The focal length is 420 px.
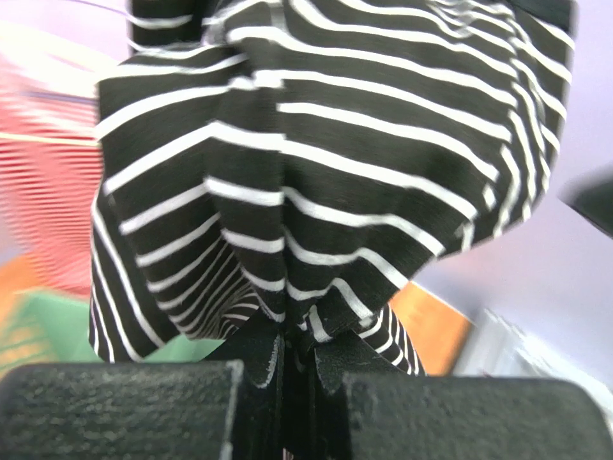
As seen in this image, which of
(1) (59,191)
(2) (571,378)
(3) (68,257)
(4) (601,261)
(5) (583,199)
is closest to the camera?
(5) (583,199)

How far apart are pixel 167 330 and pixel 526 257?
2.487ft

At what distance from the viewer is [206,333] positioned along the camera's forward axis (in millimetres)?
113

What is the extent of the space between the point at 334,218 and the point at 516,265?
776mm

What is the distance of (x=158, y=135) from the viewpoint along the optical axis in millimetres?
87

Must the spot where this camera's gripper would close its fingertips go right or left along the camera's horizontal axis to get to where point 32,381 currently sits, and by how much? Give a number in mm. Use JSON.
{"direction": "left", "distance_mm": 19}

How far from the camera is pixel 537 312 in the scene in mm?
788

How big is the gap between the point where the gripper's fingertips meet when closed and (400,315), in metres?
0.69

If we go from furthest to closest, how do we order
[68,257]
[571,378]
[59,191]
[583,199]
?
[571,378] > [68,257] > [59,191] > [583,199]

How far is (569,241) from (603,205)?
0.48 metres

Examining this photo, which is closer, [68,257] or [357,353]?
[357,353]

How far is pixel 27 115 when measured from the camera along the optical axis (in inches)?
17.23

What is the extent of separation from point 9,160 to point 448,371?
731 mm

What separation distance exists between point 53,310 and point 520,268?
28.79 inches

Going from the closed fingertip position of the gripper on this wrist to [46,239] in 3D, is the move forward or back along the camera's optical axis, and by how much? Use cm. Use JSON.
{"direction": "forward", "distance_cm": 41.4}

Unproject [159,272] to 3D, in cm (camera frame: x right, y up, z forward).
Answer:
(-3.4, -1.0, 9.5)

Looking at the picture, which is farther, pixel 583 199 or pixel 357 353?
pixel 583 199

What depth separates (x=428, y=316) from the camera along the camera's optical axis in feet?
2.65

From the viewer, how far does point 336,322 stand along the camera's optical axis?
0.09 meters

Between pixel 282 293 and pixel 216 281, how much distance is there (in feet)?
0.08

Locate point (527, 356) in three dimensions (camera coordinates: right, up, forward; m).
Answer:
(0.421, -0.242, 0.788)

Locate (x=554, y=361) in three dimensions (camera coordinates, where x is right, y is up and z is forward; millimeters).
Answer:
(475, -252, 792)

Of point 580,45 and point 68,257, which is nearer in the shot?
point 580,45

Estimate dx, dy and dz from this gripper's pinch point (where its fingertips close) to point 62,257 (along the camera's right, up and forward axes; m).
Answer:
(-0.352, -0.020, 0.444)

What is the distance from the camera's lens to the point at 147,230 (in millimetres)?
91

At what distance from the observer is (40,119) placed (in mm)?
445

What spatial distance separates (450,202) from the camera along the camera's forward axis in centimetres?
8.4
